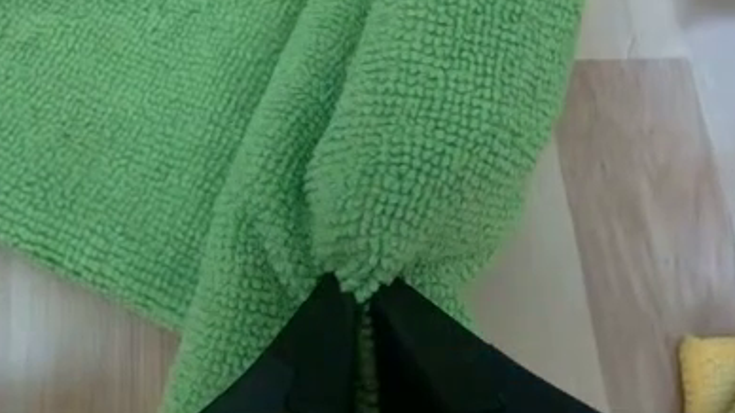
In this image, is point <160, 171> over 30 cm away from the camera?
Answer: nope
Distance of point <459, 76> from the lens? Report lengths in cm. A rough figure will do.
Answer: 11 cm
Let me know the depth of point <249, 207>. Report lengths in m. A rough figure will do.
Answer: 0.11 m
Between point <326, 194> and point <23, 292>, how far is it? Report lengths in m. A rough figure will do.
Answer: 0.07 m
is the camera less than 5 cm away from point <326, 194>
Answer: nope
